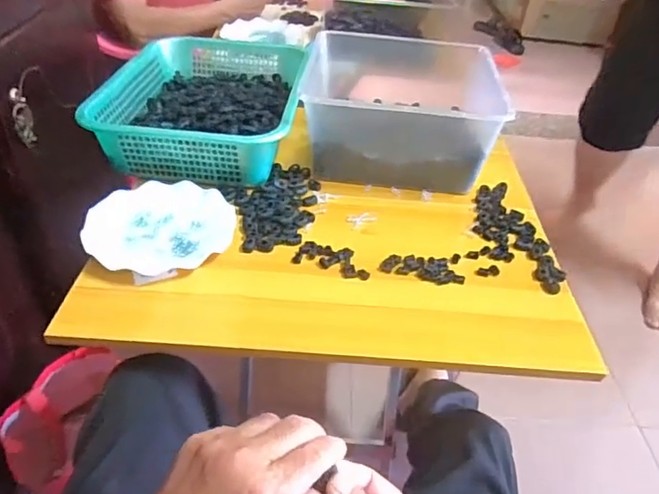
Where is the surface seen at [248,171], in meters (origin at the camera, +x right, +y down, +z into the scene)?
(-0.116, -0.109, 0.755)

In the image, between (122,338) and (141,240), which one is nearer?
(122,338)

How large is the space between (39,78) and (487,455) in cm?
84.8

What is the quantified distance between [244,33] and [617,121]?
903mm

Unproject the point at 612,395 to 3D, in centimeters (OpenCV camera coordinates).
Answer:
(59.8, 31.4, 110.9)

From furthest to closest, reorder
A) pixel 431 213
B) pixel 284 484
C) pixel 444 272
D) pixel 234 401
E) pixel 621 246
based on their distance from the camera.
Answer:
pixel 621 246, pixel 234 401, pixel 431 213, pixel 444 272, pixel 284 484

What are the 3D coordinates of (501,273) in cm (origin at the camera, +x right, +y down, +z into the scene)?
(21.9, 3.4, 66.6)

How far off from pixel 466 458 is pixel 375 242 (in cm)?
28.0

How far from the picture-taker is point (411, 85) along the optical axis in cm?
108.4

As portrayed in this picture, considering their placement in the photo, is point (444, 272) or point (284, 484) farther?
point (444, 272)

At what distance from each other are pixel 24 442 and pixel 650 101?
1370mm

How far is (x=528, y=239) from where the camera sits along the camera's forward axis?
0.714 meters

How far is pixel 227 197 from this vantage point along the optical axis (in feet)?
2.438

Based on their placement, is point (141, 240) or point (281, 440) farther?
point (141, 240)

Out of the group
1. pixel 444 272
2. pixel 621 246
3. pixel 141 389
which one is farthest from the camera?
pixel 621 246

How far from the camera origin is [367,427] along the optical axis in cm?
105.9

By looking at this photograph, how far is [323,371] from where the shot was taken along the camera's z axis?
113.2 centimetres

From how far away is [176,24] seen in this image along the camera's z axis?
1237mm

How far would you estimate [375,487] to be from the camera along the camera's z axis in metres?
0.372

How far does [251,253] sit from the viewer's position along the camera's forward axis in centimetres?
66.7

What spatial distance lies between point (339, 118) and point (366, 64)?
1.147 ft

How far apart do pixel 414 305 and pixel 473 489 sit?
0.677ft

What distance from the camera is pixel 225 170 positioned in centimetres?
75.3
